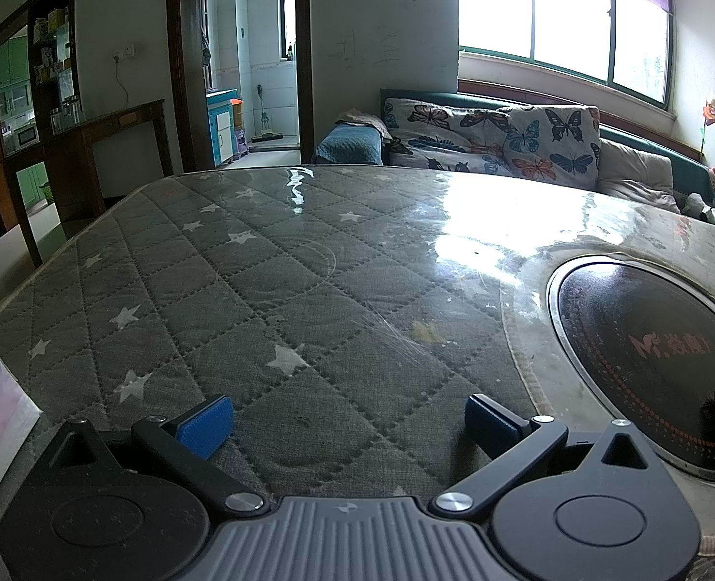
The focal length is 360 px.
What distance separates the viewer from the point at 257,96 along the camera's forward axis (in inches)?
150.83

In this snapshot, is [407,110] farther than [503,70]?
No

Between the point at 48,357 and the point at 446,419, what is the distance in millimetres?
241

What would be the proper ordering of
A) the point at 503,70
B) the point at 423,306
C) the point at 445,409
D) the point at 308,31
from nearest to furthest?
the point at 445,409
the point at 423,306
the point at 308,31
the point at 503,70

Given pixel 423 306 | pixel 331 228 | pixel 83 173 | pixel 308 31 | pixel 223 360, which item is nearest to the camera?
pixel 223 360

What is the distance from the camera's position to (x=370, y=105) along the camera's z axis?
1724mm

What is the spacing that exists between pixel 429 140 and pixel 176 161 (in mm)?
1579

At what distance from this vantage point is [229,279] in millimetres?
235

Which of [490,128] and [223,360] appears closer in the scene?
[223,360]

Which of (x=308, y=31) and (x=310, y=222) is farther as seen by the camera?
(x=308, y=31)

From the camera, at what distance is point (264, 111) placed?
392.8cm

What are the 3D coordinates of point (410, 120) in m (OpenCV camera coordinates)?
(0.250, -0.806, 1.543)

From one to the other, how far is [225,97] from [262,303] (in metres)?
3.238

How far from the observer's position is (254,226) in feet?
1.001

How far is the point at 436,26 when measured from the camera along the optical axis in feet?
4.831

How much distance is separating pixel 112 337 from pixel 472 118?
1.732 meters

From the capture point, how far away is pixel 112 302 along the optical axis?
212 mm

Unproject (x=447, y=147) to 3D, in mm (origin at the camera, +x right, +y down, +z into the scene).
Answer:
(417, -667, 1519)

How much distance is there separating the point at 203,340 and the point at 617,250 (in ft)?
1.267

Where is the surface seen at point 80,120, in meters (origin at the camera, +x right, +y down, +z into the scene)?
(-1.853, -1.200, 1.655)

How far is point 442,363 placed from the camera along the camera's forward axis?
0.580 ft

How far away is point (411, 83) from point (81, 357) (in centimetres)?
192.2

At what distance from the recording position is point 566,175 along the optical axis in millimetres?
1503
